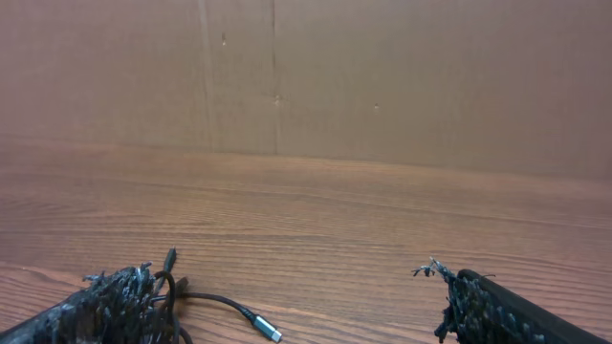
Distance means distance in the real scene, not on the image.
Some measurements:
the point at (272, 139) / the point at (481, 18) distance ... 42 centimeters.
the point at (397, 285) z-depth ... 33 centimeters.
true distance the point at (529, 161) to the point at (397, 285) ... 42 centimeters.
depth to the point at (529, 161) ... 57 centimeters.
the point at (361, 128) depth estimate ... 60 centimeters.
